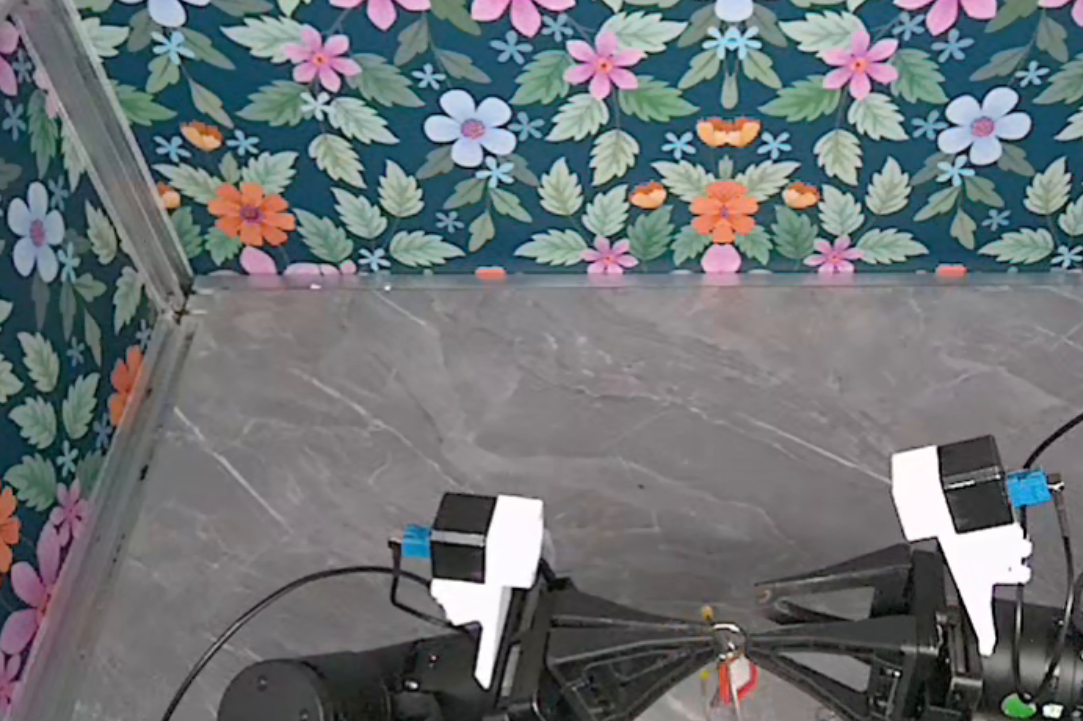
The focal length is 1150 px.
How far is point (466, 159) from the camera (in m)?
1.155
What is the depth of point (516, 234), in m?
1.228
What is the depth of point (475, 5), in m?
1.021
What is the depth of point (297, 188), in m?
1.175
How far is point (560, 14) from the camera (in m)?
1.028
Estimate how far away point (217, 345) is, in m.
1.181
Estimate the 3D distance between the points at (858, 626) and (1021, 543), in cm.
8.1
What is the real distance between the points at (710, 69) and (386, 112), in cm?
31.4
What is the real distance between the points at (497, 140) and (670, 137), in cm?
17.0
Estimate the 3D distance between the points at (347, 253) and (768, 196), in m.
0.458
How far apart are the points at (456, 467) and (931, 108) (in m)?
0.571
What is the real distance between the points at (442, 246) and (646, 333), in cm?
24.3
